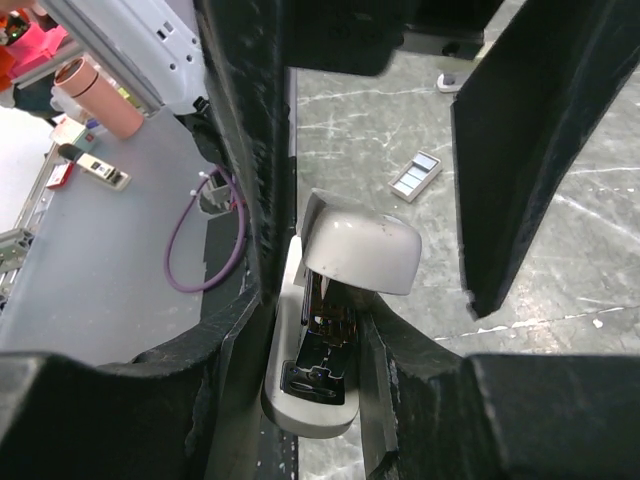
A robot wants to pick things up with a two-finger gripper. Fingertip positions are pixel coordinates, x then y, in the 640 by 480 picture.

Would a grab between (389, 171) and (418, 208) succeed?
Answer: Yes

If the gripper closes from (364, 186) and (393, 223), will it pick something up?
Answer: No

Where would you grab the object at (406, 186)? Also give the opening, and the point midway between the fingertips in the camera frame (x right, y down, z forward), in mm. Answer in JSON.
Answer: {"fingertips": [[397, 168], [434, 189]], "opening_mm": 54, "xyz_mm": [96, -64, 429]}

